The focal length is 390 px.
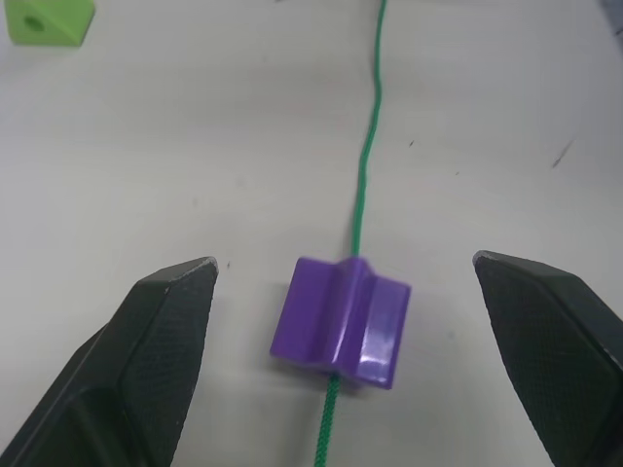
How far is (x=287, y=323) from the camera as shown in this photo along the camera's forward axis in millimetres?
97

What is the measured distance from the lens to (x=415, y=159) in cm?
14.4

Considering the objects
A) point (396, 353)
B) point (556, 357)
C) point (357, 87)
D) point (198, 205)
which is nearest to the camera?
point (556, 357)

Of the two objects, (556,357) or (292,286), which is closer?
(556,357)

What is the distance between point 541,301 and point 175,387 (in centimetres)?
7.1

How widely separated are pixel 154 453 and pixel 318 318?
0.150 feet

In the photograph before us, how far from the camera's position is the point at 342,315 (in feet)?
0.30

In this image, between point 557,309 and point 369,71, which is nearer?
point 557,309

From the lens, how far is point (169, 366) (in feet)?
0.23

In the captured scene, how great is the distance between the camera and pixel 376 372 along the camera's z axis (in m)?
0.09

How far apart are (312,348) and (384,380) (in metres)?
0.02

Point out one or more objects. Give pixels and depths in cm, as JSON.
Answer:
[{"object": "purple block", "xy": [341, 321], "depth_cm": 9.2}]

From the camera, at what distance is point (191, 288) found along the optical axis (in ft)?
0.28

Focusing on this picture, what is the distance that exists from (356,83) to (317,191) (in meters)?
0.06

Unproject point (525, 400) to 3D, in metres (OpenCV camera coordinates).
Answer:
(0.044, 0.034, 0.077)

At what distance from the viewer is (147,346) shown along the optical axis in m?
0.06

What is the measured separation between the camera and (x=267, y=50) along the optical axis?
17.4 centimetres

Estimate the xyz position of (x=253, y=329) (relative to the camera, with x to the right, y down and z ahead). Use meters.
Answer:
(-0.016, 0.028, 0.108)
